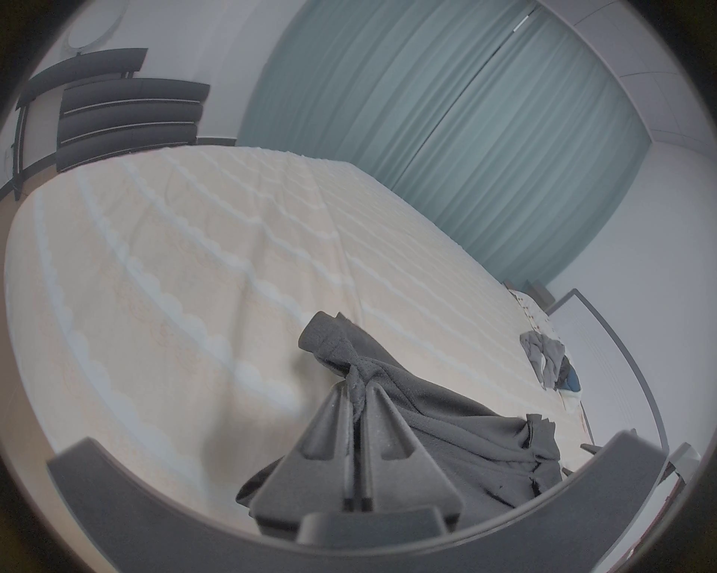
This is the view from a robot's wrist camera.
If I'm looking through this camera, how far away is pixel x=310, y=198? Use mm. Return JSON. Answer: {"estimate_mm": 376}
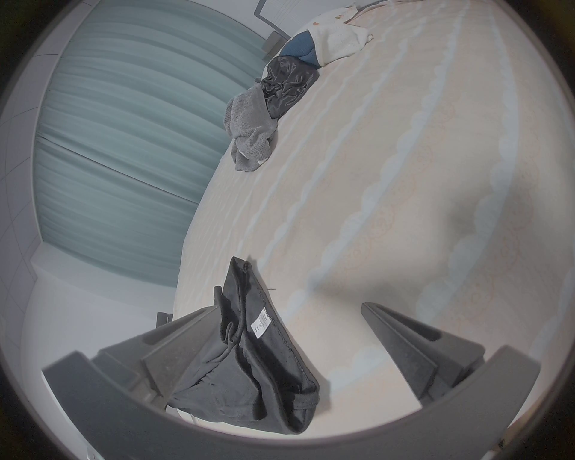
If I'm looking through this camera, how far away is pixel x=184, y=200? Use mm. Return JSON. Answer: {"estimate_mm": 1415}
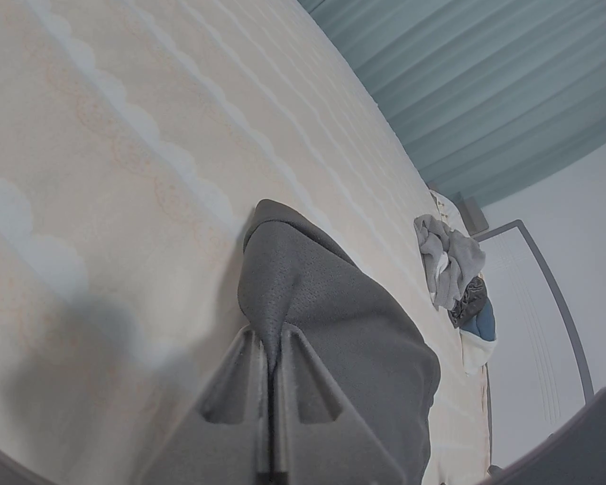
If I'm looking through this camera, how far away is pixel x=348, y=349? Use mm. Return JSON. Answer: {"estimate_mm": 163}
